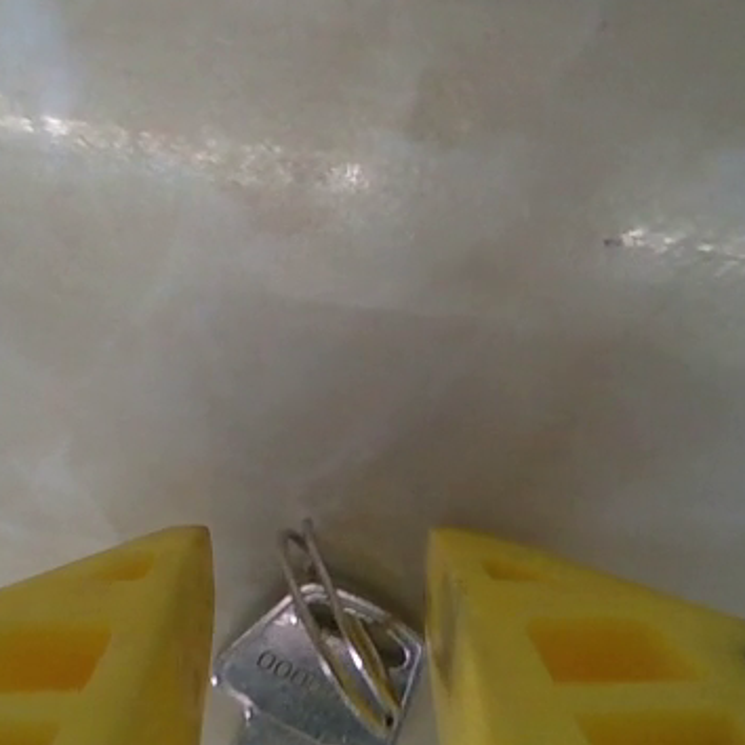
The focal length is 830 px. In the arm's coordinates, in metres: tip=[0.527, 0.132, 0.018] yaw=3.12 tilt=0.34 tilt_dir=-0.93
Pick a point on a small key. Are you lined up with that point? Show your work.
Small key: pixel (297, 710)
Where the gripper would land: (326, 549)
Offset right in the picture ≈ -0.005 m
Offset up in the picture ≈ -0.023 m
Picture right, in the arm's axes = (cos(yaw), sin(yaw)) = (cos(3.12), sin(3.12)) = (-1.000, 0.022)
Picture up, in the arm's axes = (-sin(yaw), cos(yaw)) = (-0.022, -1.000)
Move = offset right × picture right + offset up × picture up = -0.005 × (-1.000, 0.022) + (-0.023) × (-0.022, -1.000) = (0.006, 0.023) m
Target = tip + move = (0.527, 0.132) + (0.006, 0.023) = (0.533, 0.155) m
Distance to move = √(0.006² + 0.023²) = 0.024 m
Lined up (within 0.02 m)? 0.024 ≥ 0.02, so no
